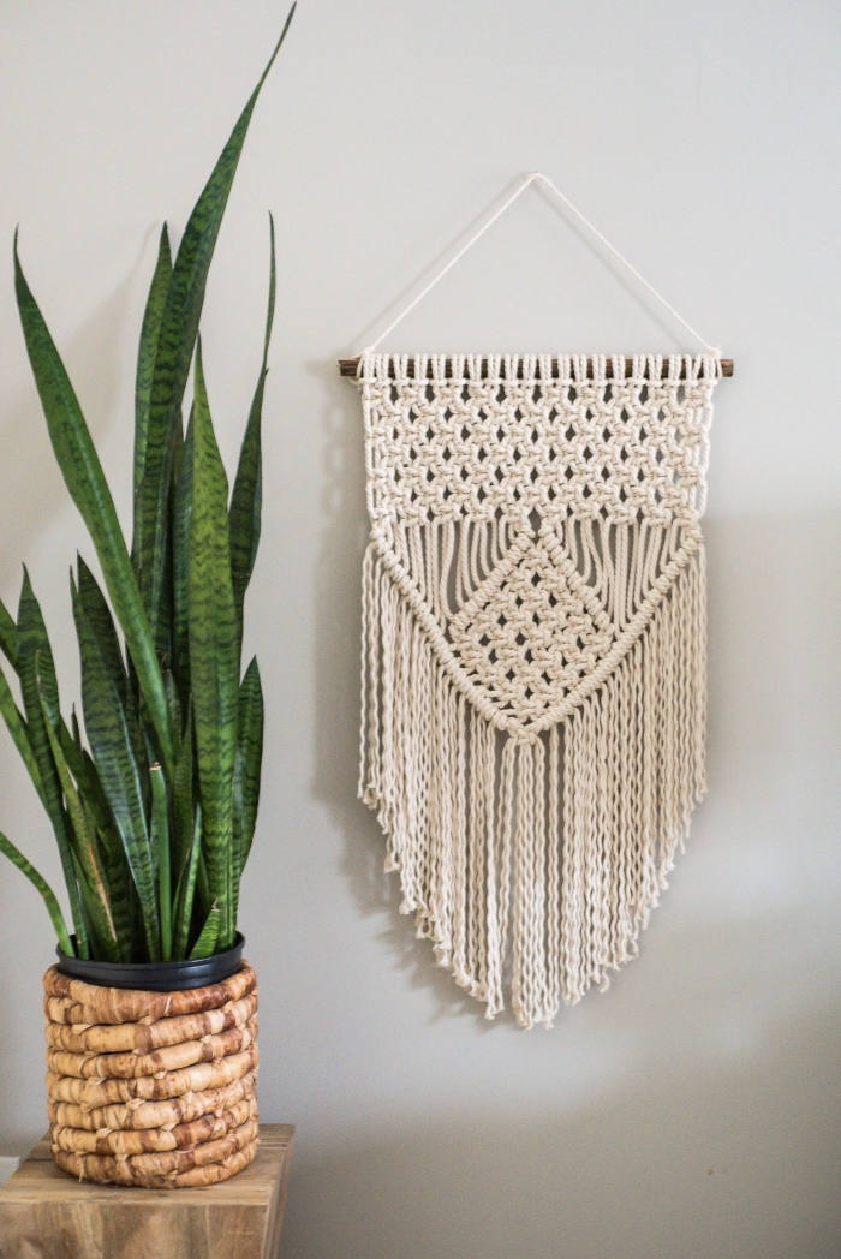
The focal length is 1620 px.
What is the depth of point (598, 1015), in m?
1.524
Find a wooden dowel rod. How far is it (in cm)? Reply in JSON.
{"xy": [448, 369], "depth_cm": 151.6}
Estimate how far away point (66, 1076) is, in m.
1.274
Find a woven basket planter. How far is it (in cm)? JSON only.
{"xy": [153, 1080], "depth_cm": 124.6}
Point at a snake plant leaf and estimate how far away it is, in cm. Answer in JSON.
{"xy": [214, 652], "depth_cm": 125.7}
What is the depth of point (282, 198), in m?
1.534
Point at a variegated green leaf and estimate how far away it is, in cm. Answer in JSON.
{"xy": [180, 346], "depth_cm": 131.2}
